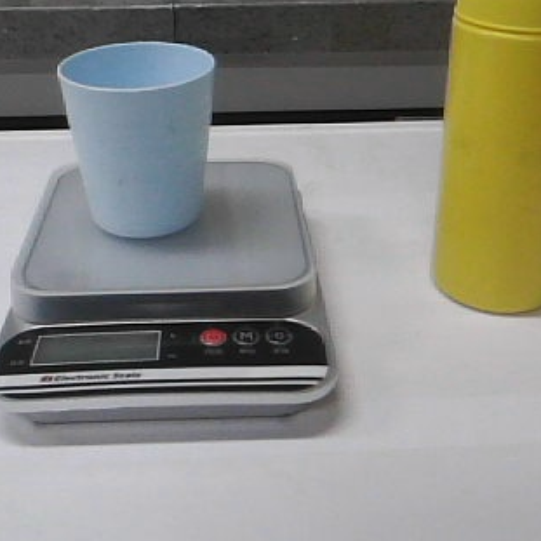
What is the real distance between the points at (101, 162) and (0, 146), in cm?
27.1
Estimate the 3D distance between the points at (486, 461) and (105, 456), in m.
0.15
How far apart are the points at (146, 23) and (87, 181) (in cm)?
24.7
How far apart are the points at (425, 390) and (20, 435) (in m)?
0.17
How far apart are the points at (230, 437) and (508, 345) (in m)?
0.14
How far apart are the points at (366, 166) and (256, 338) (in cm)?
25.1
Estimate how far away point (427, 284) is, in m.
0.45
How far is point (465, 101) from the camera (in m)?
0.39
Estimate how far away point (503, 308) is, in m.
0.42
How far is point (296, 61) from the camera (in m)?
0.66
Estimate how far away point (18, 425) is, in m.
0.36
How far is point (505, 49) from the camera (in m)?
0.37
